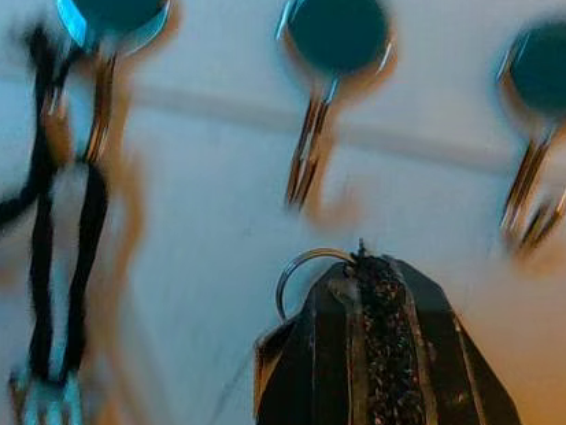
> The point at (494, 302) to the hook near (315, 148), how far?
Close to 46 mm.
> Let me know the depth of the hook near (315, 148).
Looks like 107 mm.
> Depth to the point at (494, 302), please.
108 mm, roughly.
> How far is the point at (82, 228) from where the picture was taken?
The point at (82, 228) sits about 108 mm away.
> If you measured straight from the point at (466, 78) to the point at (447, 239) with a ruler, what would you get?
It comes to 31 mm.
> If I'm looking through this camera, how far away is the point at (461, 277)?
The depth is 108 mm.
